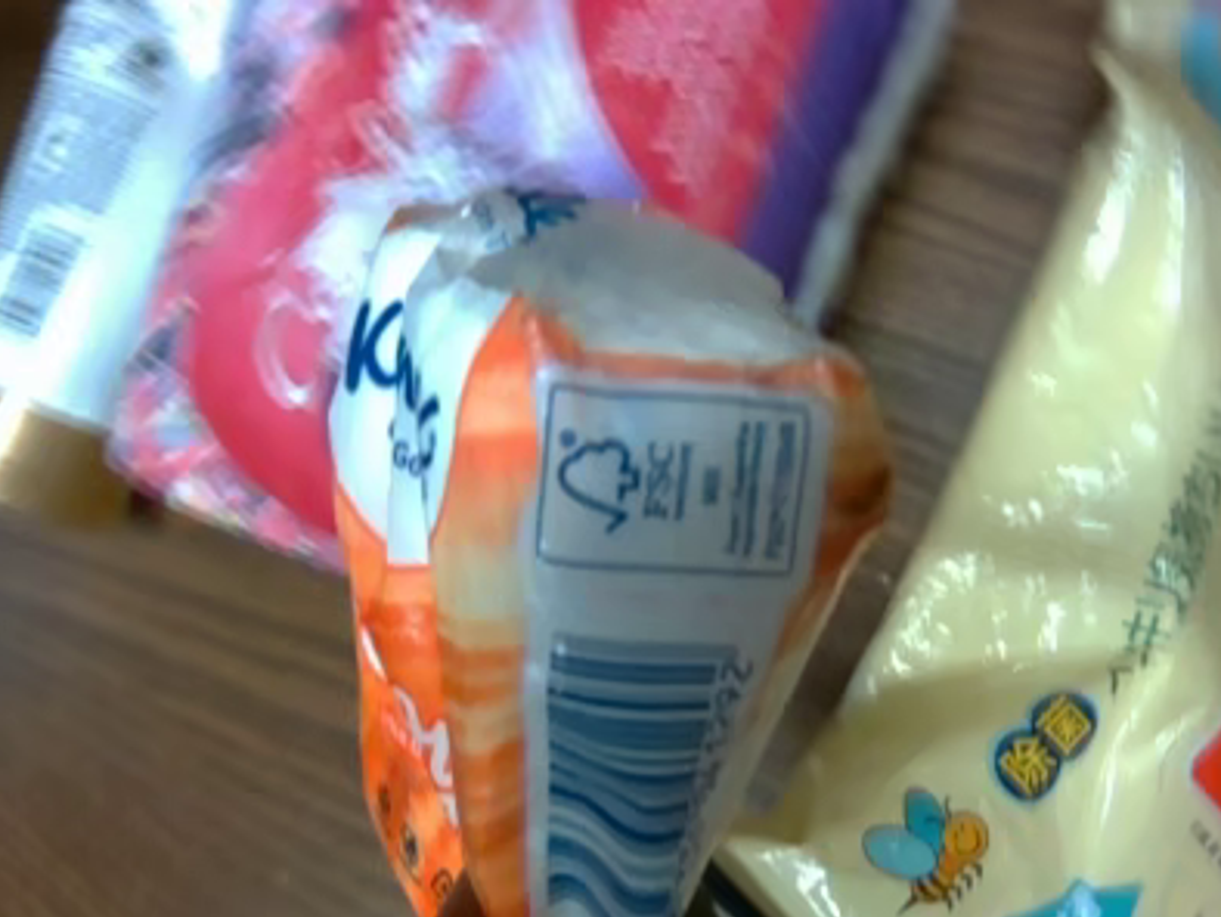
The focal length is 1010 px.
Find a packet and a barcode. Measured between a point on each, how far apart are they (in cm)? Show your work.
Packet: at (608, 432), depth: about 6.1 cm
Barcode: at (51, 246), depth: about 22.9 cm
Offset across the image: about 13.8 cm
Depth offset = 22.9 - 6.1 = 16.8 cm
Straight-line distance = sqrt(offset across the image^2 + depth offset^2) = sqrt(13.8^2 + 16.8^2) = 21.7 cm
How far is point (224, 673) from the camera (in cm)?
26.0
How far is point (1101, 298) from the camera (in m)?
0.160
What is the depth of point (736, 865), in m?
0.165
